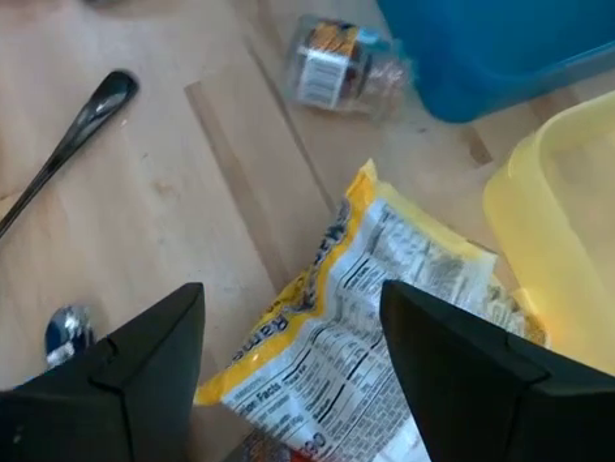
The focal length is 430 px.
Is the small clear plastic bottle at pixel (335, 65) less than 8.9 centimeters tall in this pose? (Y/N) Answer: Y.
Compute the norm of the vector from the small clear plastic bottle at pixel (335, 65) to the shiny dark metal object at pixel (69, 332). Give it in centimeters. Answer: 18.0 centimeters.
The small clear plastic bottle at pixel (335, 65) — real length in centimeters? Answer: 5.8 centimeters.
